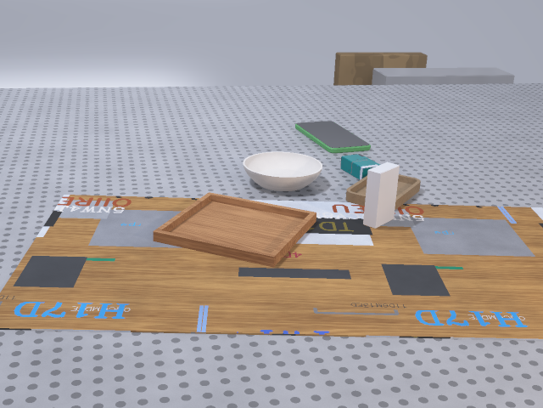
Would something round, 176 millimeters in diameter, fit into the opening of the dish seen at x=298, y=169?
no
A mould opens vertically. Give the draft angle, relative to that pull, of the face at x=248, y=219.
roughly 90°
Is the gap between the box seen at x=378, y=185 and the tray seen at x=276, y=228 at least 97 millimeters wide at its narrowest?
no
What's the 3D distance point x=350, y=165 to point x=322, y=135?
roughly 157 millimeters
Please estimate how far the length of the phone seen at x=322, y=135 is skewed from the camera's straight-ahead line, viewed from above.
roughly 22°
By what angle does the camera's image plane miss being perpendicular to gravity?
roughly 68°
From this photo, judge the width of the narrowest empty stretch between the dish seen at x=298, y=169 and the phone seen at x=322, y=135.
roughly 104 millimeters
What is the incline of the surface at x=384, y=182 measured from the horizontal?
roughly 90°
